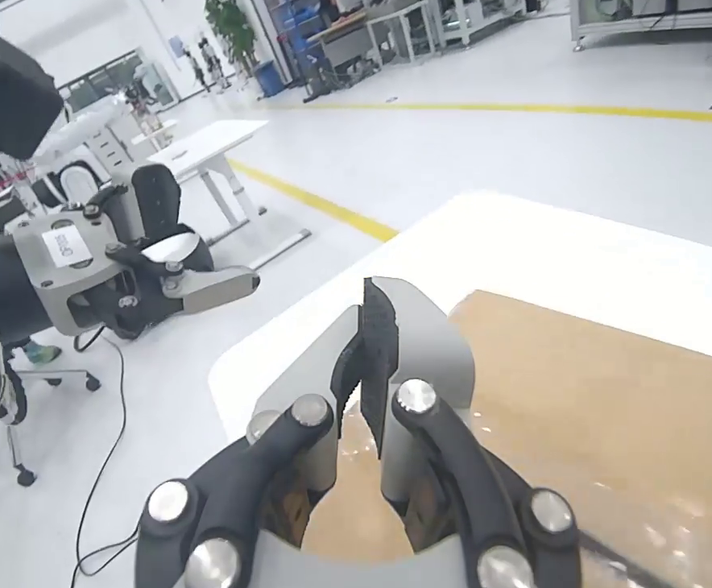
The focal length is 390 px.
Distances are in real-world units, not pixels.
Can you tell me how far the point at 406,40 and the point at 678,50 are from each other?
3.001 metres

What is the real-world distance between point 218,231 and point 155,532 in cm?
273.5

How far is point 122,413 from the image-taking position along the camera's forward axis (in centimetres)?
162.1

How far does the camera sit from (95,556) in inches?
45.07

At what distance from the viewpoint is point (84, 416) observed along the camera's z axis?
1.703 m

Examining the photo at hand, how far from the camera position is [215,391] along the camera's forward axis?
0.576m

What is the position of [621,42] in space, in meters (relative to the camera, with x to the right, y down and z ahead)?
(1.929, -1.844, 2.681)

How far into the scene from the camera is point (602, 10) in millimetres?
2624

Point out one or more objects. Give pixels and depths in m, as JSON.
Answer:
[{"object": "box", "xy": [674, 444], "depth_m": 0.159}, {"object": "worktop", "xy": [593, 244], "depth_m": 0.502}]

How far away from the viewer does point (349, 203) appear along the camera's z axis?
2.334 metres

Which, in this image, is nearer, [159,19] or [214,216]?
[214,216]

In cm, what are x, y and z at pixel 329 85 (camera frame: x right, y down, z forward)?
(-36.0, -266.3, 502.5)

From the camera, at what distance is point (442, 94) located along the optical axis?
3.225 m

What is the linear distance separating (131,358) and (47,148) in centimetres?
98.3

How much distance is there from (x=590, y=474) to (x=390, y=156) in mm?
2684

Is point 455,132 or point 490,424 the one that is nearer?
point 490,424

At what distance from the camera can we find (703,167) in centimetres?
141.4

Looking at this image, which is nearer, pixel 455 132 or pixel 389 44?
pixel 455 132
